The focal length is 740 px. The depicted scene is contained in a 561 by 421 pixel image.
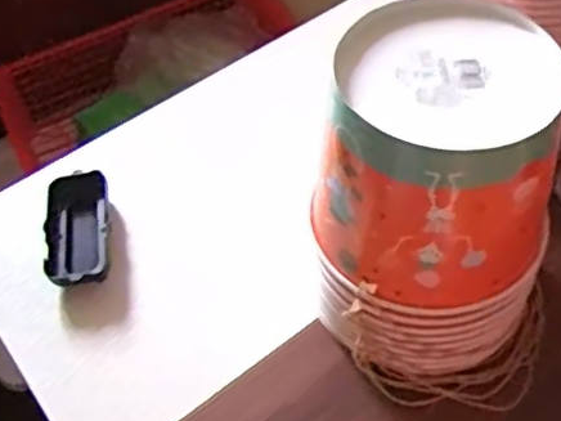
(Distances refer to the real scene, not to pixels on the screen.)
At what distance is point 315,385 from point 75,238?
0.773 ft

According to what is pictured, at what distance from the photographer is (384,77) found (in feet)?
1.405

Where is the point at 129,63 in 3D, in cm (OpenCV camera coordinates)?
(-23.9, -23.1, 114.8)

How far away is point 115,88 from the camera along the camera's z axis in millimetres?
1170

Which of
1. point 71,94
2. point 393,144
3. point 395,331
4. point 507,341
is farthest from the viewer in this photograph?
point 71,94

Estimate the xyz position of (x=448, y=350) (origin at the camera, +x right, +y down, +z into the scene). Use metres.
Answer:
(0.116, 0.097, 0.520)

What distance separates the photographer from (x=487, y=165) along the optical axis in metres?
0.390

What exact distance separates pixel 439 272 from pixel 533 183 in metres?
0.076

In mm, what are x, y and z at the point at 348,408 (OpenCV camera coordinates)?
(47, 139, 529)

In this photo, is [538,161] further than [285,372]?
No

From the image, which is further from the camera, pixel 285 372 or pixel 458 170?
pixel 285 372

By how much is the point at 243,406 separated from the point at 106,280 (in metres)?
0.155

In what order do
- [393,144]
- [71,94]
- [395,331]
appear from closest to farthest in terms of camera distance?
[393,144]
[395,331]
[71,94]

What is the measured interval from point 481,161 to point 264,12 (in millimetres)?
903

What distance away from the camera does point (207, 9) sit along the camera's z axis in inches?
46.25

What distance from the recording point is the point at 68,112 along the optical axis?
115.9 cm

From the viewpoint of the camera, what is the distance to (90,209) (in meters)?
0.637

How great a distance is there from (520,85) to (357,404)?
25.0 cm

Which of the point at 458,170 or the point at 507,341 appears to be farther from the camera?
the point at 507,341

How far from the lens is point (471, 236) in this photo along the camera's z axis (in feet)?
1.396

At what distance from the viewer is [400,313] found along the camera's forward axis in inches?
19.20

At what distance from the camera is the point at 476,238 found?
428 mm

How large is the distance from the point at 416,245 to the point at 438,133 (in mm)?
73
